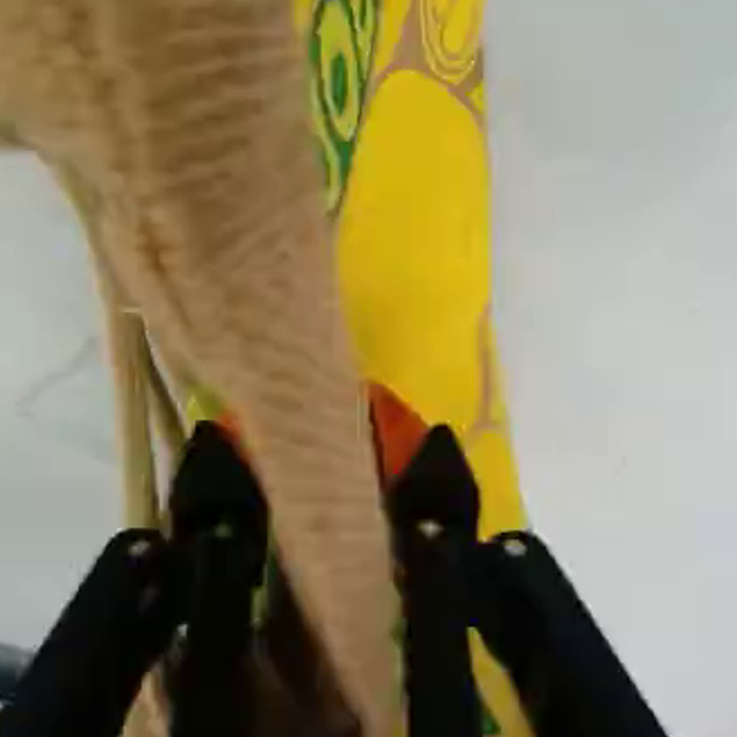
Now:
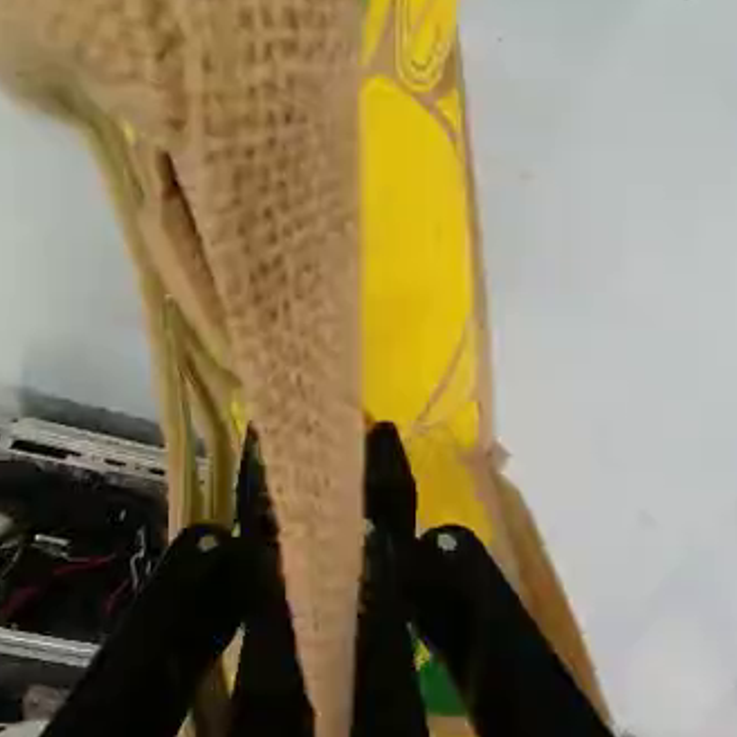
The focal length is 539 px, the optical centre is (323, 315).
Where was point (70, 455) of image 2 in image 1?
out of view
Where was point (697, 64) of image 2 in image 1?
out of view
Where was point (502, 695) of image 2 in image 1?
on the gripper
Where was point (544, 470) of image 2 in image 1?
hidden
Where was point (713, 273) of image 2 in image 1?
[725, 522]
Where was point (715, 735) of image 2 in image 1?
out of view
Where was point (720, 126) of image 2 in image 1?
out of view
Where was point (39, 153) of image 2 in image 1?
out of view
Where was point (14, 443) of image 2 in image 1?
out of view
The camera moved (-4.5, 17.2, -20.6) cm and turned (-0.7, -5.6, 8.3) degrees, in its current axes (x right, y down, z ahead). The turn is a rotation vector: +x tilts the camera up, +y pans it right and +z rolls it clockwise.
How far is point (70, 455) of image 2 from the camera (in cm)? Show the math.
Match in image 1: out of view, so can't triangulate
Estimated depth ≈ 63.1 cm
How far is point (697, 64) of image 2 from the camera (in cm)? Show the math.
Match in image 1: out of view, so can't triangulate
Estimated depth ≈ 54.1 cm
